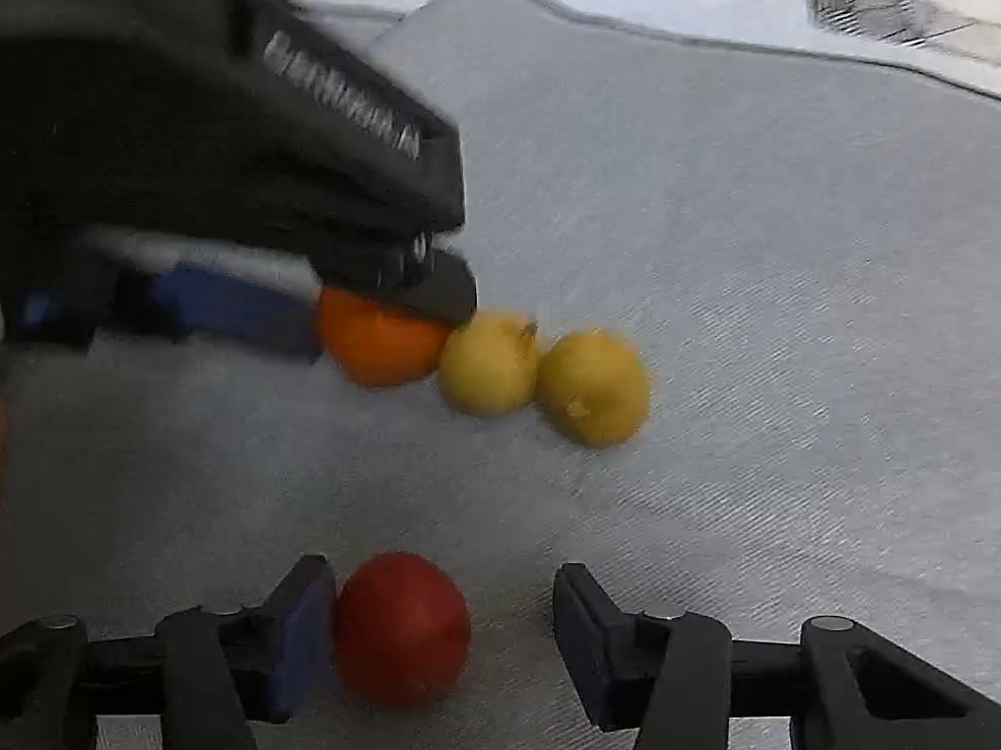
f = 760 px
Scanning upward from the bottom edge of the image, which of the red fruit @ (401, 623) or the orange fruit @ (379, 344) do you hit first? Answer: the red fruit
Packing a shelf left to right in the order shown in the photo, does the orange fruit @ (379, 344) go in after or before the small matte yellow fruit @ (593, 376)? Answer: before
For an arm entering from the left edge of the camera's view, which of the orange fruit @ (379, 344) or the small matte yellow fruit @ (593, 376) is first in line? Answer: the orange fruit
